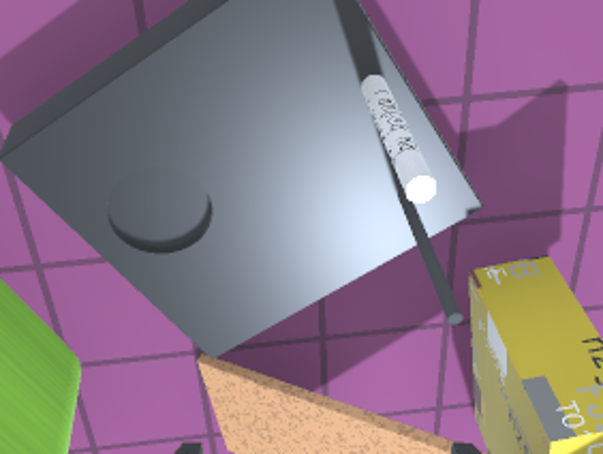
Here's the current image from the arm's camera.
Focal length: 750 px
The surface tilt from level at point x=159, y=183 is 0 degrees.
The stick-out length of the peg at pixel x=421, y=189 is 0.057 m.
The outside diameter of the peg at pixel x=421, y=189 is 0.007 m.
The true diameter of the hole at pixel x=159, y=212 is 0.034 m.
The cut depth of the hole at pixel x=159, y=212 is 0.004 m.
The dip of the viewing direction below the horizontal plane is 54 degrees.
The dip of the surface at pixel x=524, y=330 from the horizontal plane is 90 degrees.
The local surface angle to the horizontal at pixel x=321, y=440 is 37 degrees.
